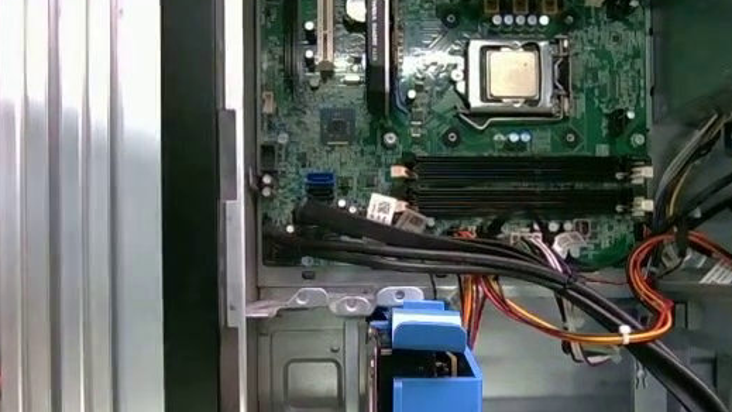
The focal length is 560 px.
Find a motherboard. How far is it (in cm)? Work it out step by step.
Location: (454, 82)
Edge pixels: (262, 98), (647, 101)
Apparent size = sqrt((647 - 262)^2 + (101 - 98)^2) = 385 px
Real size: about 24.2 cm
Depth = focal length * real size / apparent size = 560 * 24.2 / 385 = 35.2 cm
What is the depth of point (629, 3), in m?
0.35
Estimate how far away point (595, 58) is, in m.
0.35
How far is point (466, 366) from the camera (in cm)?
13.2
